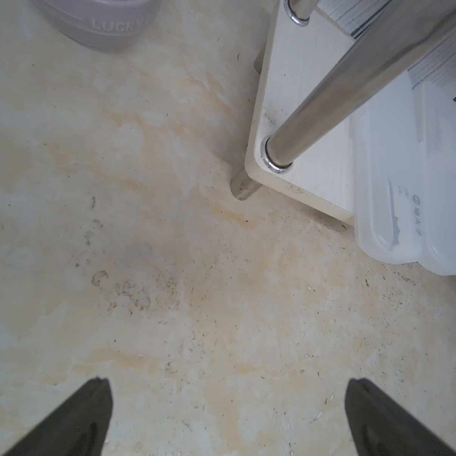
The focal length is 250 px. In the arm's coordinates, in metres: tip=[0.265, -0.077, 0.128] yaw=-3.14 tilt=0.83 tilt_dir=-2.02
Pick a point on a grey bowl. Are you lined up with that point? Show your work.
Grey bowl: at (104, 24)
Going straight down, the gripper lands at: (157, 349)
Error right in the image ≈ -0.060 m
Error up in the image ≈ 0.210 m
Image right, in the arm's axes = (cos(yaw), sin(yaw)) = (cos(-3.14), sin(-3.14)) = (-1.000, -0.002)
Image up, in the arm's axes = (-sin(yaw), cos(yaw)) = (0.002, -1.000)
Move = error right * image right + error up * image up = -0.060 * (-1.000, -0.002) + 0.210 * (0.002, -1.000) = (0.060, -0.210) m
Target = tip + move = (0.265, -0.077) + (0.060, -0.210) = (0.325, -0.287) m
Length of the move = sqrt(0.060^2 + (-0.210)^2) = 0.218 m
Lined up (within 0.02 m)? 0.218 >= 0.02, so no
